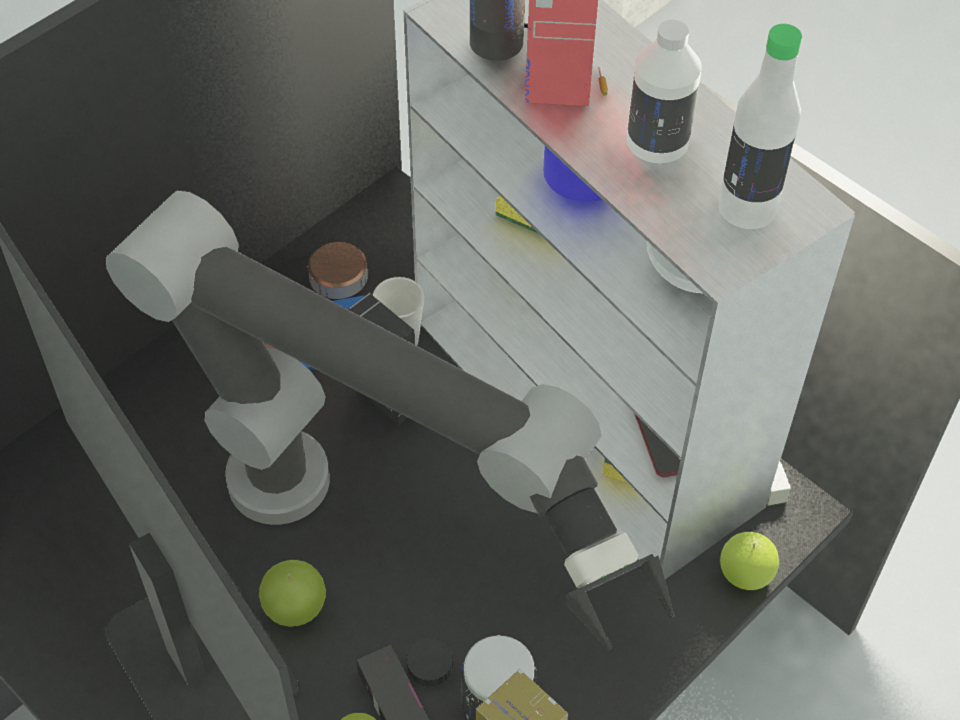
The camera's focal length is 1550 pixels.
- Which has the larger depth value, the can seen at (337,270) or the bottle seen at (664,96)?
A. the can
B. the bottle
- A
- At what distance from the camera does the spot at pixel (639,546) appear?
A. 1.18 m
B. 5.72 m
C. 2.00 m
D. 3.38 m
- C
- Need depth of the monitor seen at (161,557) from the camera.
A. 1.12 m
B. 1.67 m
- B
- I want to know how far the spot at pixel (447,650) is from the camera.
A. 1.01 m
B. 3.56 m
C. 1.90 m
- C
